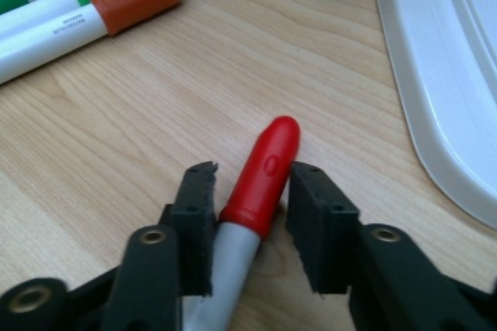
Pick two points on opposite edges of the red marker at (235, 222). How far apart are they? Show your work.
Physical size ≈ 1.5 cm
Edge pixels: (219, 215), (266, 235)
Size in the image = √((266 - 219)² + (235 - 215)²) = 51 px
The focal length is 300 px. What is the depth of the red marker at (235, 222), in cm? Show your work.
Depth = focal length · physical size / size in the image = 300 · 1.5 / 51 = 8.8 cm
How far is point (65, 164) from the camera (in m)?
0.120
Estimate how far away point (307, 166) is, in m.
0.089
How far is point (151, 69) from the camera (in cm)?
14.2
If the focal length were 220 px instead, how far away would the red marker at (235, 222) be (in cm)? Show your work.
Depth = focal length · physical size / size in the image = 220 · 1.5 / 51 = 6.5 cm
